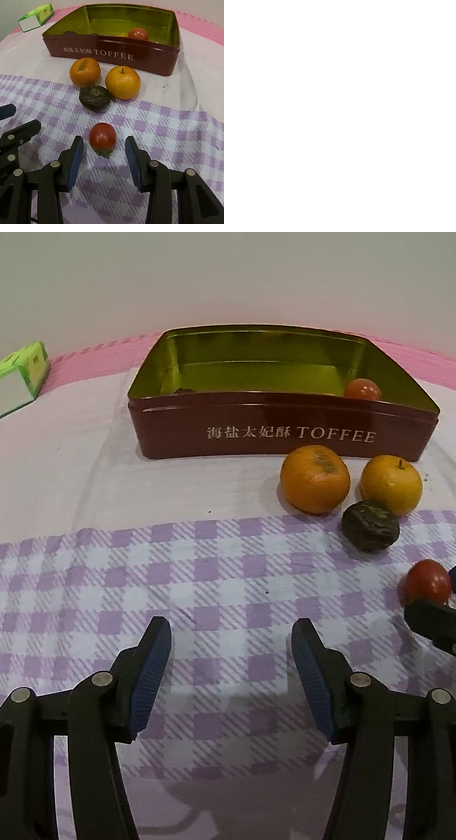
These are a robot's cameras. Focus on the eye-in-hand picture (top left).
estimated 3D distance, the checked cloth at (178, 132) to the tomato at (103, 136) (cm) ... 8.8
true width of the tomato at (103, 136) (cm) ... 2.5
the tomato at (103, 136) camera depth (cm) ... 11.1
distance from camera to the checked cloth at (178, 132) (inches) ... 5.1
